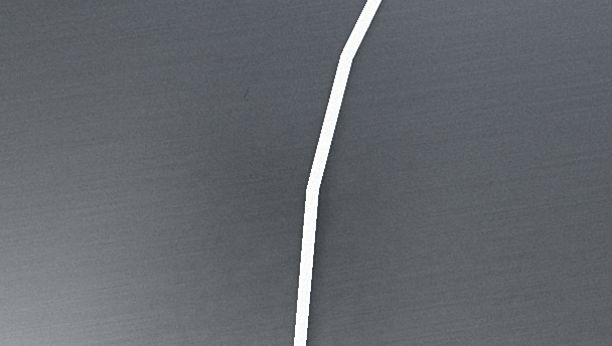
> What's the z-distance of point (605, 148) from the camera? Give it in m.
0.194 m.
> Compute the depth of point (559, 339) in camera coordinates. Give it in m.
0.198 m.
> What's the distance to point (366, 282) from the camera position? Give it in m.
0.196 m.
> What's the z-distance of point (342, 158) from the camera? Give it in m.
0.194 m.
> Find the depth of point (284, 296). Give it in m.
0.197 m.
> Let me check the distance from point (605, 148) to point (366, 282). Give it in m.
0.076 m.
